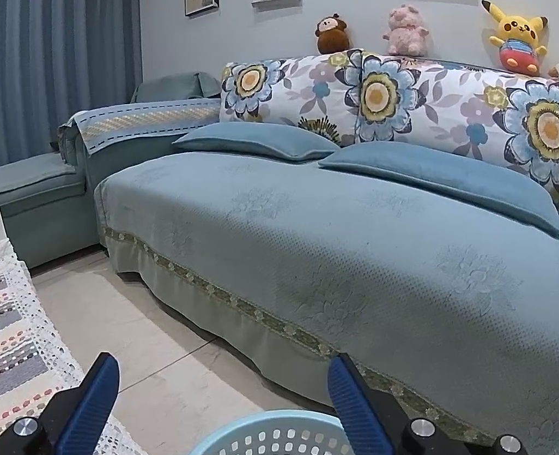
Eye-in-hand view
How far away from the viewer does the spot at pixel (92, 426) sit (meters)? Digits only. 0.072
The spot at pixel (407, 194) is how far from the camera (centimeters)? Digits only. 73.5
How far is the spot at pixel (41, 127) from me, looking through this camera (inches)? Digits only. 73.1
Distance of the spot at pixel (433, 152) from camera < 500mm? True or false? false
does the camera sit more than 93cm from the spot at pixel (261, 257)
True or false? false
